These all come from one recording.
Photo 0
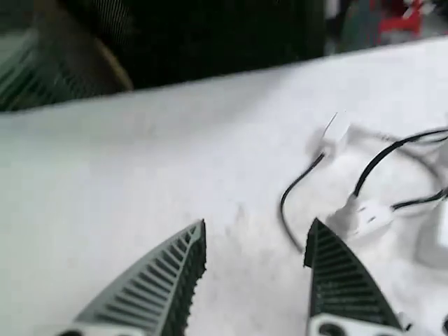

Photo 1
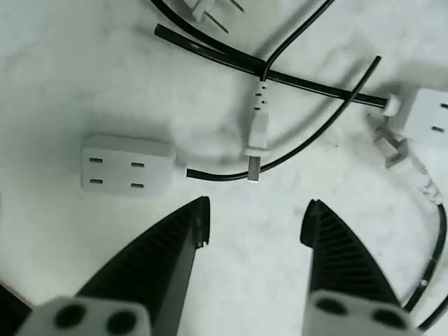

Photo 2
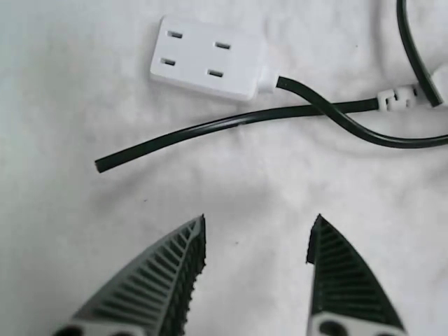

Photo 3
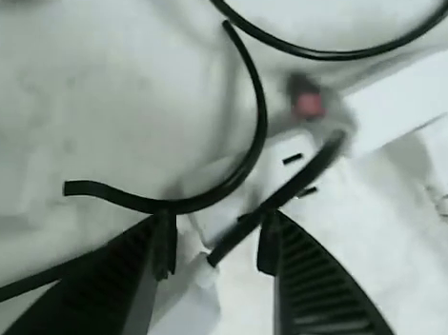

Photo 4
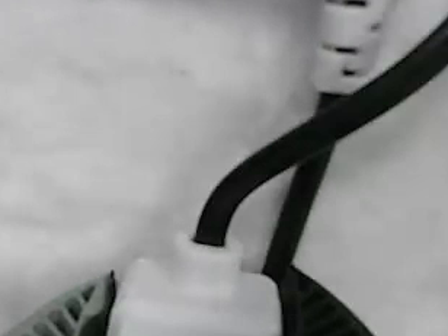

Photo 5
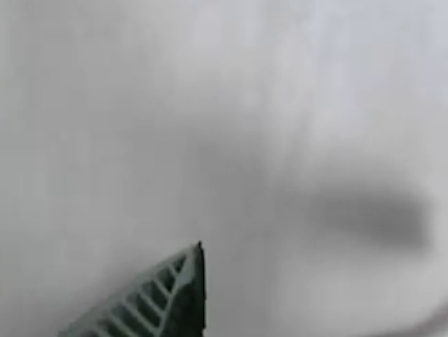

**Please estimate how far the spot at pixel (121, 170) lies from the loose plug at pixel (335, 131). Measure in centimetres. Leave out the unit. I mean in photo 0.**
26.4

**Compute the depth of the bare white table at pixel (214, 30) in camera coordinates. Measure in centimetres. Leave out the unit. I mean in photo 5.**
14.1

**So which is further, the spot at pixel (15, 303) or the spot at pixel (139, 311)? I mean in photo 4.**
spot at pixel (15, 303)

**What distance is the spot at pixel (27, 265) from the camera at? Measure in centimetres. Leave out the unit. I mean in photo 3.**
16.3

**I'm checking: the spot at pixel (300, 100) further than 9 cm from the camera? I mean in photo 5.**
yep

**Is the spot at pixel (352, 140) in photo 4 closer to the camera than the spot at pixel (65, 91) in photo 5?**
yep

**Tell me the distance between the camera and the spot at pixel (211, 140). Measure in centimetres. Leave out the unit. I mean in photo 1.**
18.2

